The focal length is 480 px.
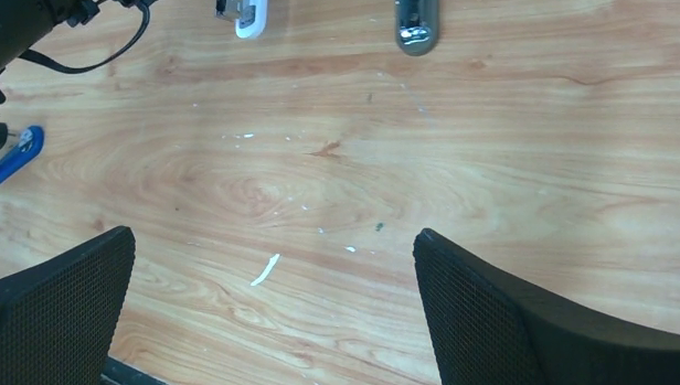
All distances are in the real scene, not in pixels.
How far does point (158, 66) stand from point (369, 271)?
0.28m

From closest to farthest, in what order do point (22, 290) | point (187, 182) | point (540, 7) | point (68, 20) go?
point (22, 290) → point (68, 20) → point (540, 7) → point (187, 182)

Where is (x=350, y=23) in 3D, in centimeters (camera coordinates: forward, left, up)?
(34.1, -0.7, 12.2)

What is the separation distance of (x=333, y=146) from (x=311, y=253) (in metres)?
0.08

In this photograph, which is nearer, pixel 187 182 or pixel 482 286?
pixel 482 286

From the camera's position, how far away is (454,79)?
302 millimetres

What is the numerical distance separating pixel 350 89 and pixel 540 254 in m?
0.16

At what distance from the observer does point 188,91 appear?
1.350ft

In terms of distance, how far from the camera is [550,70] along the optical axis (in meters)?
0.28

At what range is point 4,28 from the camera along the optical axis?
212 mm

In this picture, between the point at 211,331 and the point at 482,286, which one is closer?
the point at 482,286

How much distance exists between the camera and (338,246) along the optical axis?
32.7 centimetres

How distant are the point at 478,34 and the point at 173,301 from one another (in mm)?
310

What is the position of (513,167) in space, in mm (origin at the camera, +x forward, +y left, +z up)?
(281, -98, 15)

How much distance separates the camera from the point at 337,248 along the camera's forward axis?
0.33 meters

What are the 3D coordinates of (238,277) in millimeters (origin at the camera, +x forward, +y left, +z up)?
(363, 78, -65)

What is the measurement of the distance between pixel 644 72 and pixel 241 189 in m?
0.27

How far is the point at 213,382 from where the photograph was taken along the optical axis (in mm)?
365

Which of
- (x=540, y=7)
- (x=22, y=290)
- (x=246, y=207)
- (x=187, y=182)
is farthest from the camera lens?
(x=187, y=182)

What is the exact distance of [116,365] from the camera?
0.42 meters

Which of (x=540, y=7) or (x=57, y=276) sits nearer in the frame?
(x=57, y=276)

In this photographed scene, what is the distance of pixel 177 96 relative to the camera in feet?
1.37

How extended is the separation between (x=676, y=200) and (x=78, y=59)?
54.2 cm
